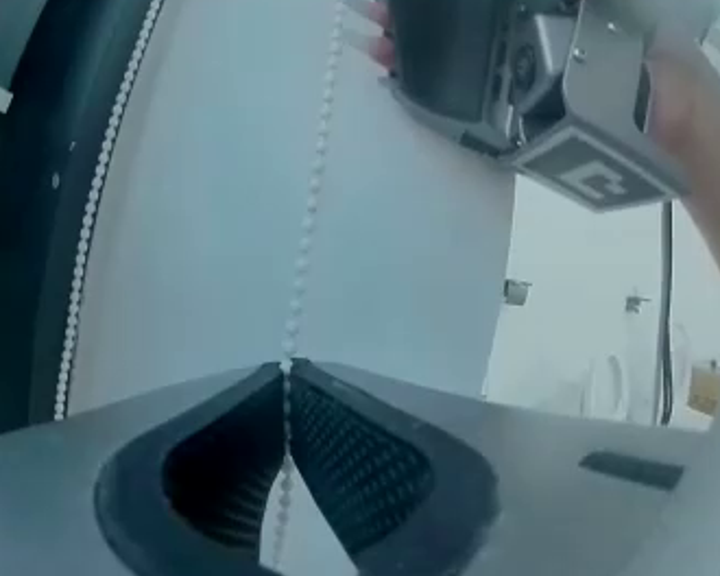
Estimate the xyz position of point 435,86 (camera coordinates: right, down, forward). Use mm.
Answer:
(38, -89, 133)

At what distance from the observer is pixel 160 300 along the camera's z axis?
151mm

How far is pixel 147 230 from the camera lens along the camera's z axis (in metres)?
0.144

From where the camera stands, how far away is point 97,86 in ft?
0.343

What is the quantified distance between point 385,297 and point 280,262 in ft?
0.182

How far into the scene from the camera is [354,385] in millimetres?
99

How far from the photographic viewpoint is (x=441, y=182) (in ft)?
0.549

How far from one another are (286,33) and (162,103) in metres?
0.082

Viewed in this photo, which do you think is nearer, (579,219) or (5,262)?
(5,262)

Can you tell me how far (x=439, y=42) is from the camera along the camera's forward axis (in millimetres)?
122

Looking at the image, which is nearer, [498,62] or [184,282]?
[498,62]

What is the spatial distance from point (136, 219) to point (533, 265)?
6.893ft

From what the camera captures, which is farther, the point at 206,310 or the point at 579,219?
the point at 579,219

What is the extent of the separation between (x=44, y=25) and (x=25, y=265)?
134 millimetres

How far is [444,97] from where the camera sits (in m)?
0.135

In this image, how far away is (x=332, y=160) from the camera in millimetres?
157

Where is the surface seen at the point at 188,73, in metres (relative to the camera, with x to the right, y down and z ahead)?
(-0.091, -0.117, 0.137)

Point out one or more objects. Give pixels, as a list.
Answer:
- bead chain (317, 160)
